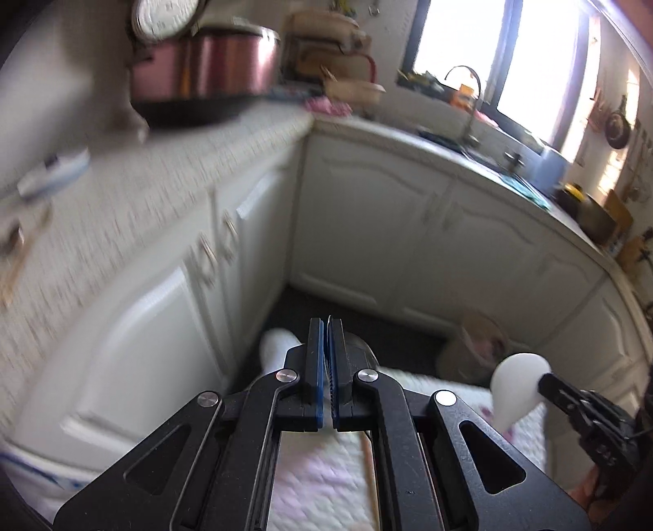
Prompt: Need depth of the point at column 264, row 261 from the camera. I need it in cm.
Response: Approximately 73.3 cm.

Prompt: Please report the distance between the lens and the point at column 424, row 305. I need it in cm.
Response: Maybe 97.6 cm.

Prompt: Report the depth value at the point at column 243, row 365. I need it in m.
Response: Approximately 0.792 m.

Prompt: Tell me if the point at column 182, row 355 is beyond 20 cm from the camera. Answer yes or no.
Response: Yes

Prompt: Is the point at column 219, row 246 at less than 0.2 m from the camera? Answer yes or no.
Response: No

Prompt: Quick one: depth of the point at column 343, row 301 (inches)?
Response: It's about 42.6 in away.

